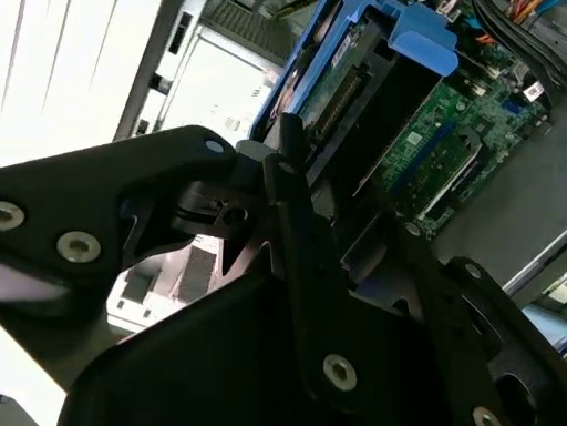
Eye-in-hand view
[INFO] the surface at x=185, y=201 distance from lens: 104 millimetres
[INFO] the surface at x=274, y=217 distance from lens: 96 millimetres
[INFO] the surface at x=385, y=246 distance from lens: 120 millimetres
[INFO] the surface at x=122, y=118 distance from lens: 289 millimetres
[INFO] the surface at x=316, y=225 distance from lens: 96 millimetres
[INFO] the surface at x=397, y=171 distance from lens: 479 millimetres
[INFO] distance between the surface at x=122, y=118 and the surface at x=185, y=201: 211 millimetres
